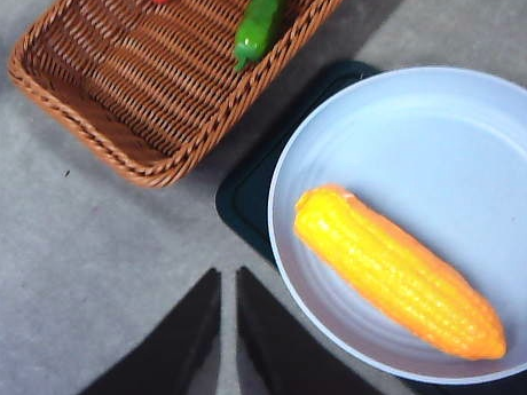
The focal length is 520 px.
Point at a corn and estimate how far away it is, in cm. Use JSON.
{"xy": [403, 279], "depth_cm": 29.0}
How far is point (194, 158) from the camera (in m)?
0.338
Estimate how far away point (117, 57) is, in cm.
45.0
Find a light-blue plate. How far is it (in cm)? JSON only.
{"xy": [454, 153], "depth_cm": 35.0}
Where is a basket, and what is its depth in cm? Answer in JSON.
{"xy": [133, 73], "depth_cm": 43.8}
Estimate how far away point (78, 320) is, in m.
0.374
